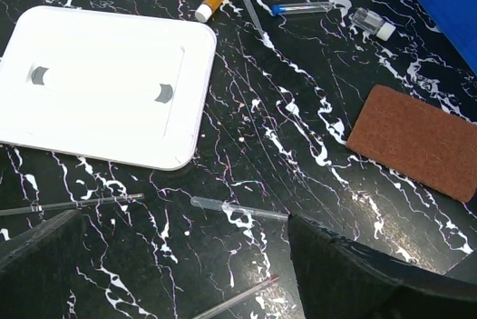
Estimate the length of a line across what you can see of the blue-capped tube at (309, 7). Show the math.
Real span: about 8.9 cm
Opposite edges: (271, 10), (331, 6)
Span in the image = sqrt((331 - 271)^2 + (10 - 6)^2) = 60 px
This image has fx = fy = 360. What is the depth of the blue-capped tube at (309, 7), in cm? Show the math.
Distance from the camera = focal length * real span / span in the image = 360 * 8.9 / 60 = 53.4 cm
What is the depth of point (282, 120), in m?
0.455
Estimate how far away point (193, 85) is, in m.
0.467
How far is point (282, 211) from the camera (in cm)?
41.7
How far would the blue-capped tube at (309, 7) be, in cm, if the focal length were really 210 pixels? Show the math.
Distance from the camera = focal length * real span / span in the image = 210 * 8.9 / 60 = 31.1 cm
